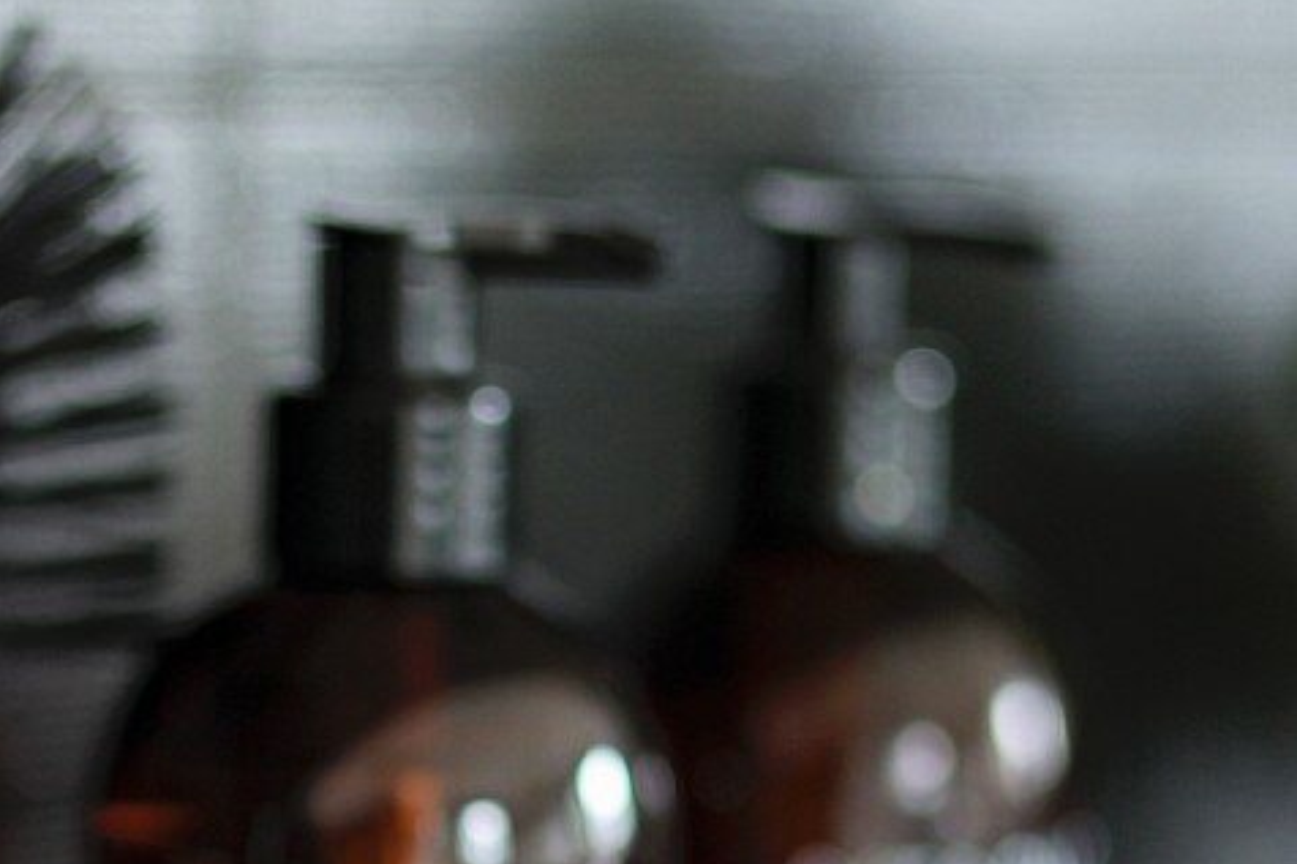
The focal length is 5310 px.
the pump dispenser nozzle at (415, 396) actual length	0.050 m
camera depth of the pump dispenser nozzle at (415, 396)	0.642 m
